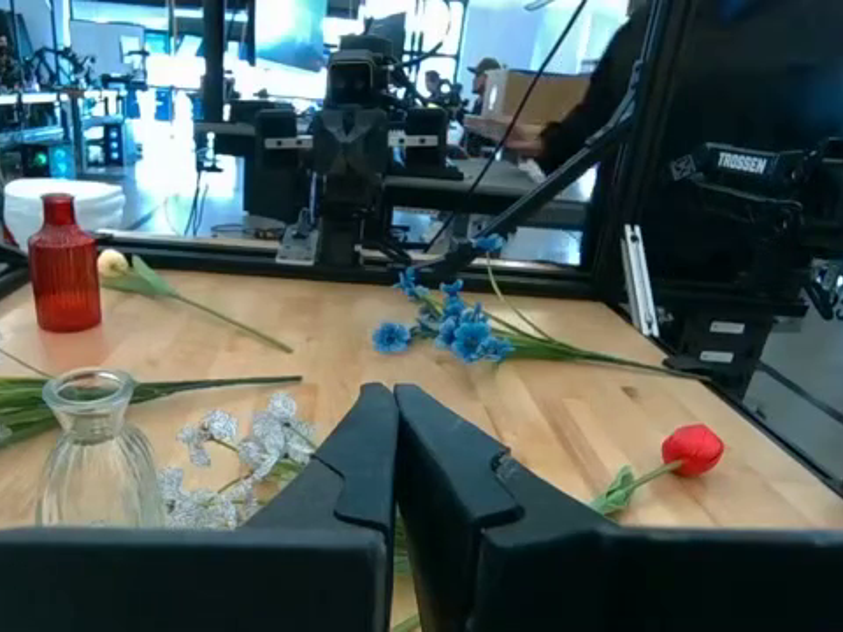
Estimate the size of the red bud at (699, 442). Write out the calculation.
Real size ~ 3.3 cm
Edges: (680, 463), (712, 430)
Size in the image = sqrt((712 - 680)**2 + (463 - 430)**2) = 46 px
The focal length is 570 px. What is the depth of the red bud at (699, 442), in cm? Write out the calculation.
Depth = focal length * real size / size in the image = 570 * 3.3 / 46 = 40.9 cm
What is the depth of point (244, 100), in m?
1.318
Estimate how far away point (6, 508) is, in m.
0.309
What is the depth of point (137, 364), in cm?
50.6
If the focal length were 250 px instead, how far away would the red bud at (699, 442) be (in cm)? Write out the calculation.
Depth = focal length * real size / size in the image = 250 * 3.3 / 46 = 17.9 cm
